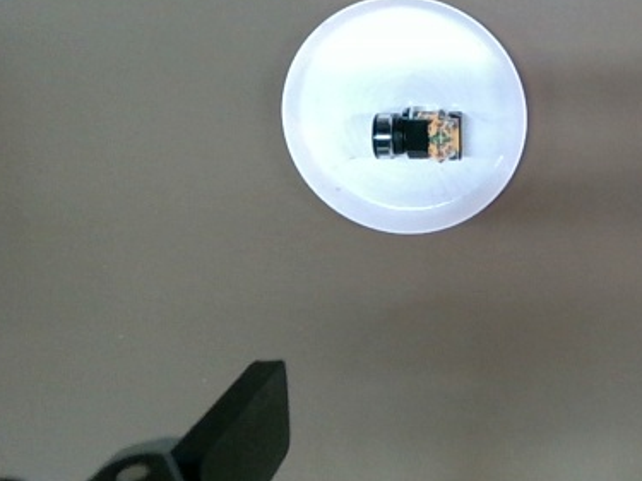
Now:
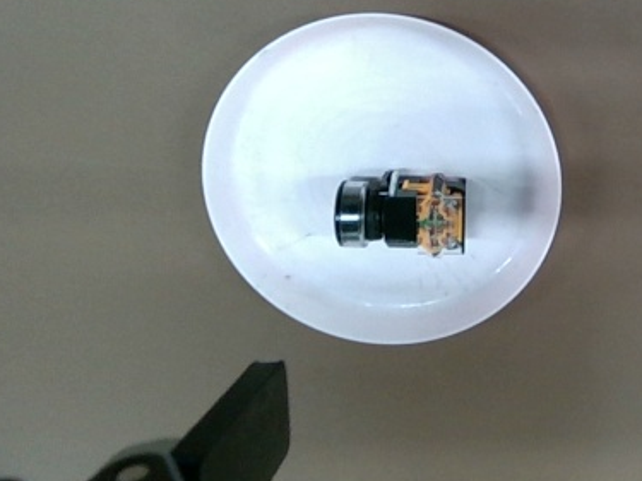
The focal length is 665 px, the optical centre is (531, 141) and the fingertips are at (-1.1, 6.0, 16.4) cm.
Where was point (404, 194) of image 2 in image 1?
[419, 118]
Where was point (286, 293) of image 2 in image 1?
[338, 200]
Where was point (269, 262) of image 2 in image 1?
[326, 178]
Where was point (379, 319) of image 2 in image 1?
[403, 217]
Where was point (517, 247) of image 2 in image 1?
[498, 160]
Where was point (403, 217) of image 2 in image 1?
[419, 135]
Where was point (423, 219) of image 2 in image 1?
[432, 136]
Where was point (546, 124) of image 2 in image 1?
[515, 69]
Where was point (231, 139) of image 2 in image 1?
[301, 88]
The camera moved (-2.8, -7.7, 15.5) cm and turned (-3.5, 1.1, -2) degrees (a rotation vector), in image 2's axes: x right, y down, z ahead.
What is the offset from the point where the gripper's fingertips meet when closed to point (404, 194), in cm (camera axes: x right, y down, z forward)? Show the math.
Match in image 1: (419, 118)
Lens distortion: small
Corrected for the turn = (419, 118) rotated by (3.5, -1.1, 2) degrees = (407, 73)
Shift in y = 73 - 194 = -121 px
Pixels from centre = 73 - 141 = -68 px
Depth = (focal length * move down - pixels from centre * move ahead) / shift = (665 * (-7.7) - (-68) * 15.5) / (-121) = (-5120.5 - (-1054)) / (-121) = -4066.5 / (-121) = 33.6 cm
Right of the camera = (x - centre x) * depth / focal length = (404 - 531) * 33.6 / 665 = -6.4 cm
Down from the camera = (y - centre y) * depth / focal length = (194 - 141) * 33.6 / 665 = 2.7 cm
Offset = (right, down, depth) - fingertips = (-6.4, 2.7, 33.6) - (-1.1, 6.0, 16.4) = (-5.3, -3.3, 17.2) cm
If I closed now, would that point be between the fingertips? no
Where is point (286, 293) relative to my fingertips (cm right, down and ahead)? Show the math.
Match in image 1: (338, 200)
Lens distortion: small
Corrected for the turn = (338, 200) rotated by (3.5, -1.1, 2) degrees = (323, 152)
Shift in y = 152 - 293 = -141 px
Pixels from centre = 152 - 141 = 11 px
Depth = (focal length * move down - pixels from centre * move ahead) / shift = (665 * (-7.7) - 11 * 15.5) / (-141) = (-5120.5 - 170.5) / (-141) = -5291 / (-141) = 37.5 cm
Right of the camera = (x - centre x) * depth / focal length = (286 - 531) * 37.5 / 665 = -13.8 cm
Down from the camera = (y - centre y) * depth / focal length = (293 - 141) * 37.5 / 665 = 8.6 cm
Offset = (right, down, depth) - fingertips = (-13.8, 8.6, 37.5) - (-1.1, 6.0, 16.4) = (-12.7, 2.6, 21.1) cm
If I closed now, would that point be between the fingertips? no
